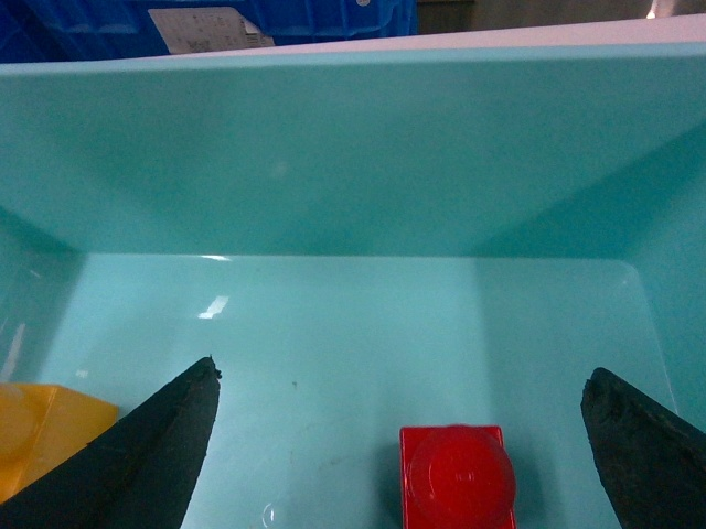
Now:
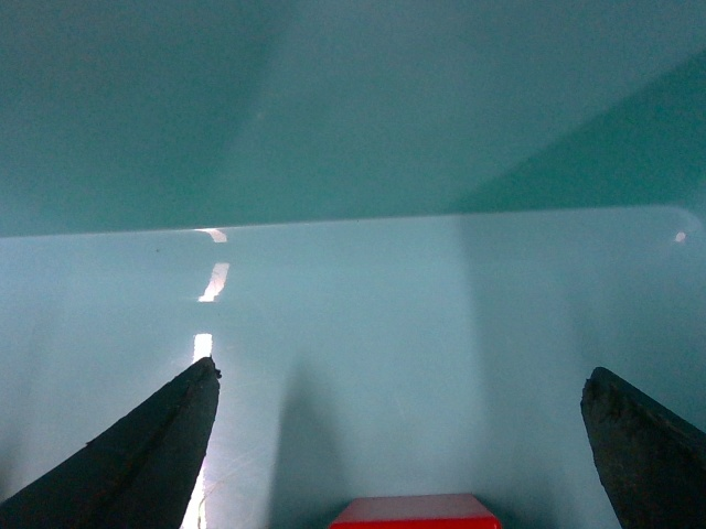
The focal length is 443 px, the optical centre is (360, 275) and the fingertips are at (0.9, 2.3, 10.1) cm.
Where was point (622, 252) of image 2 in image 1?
[585, 290]
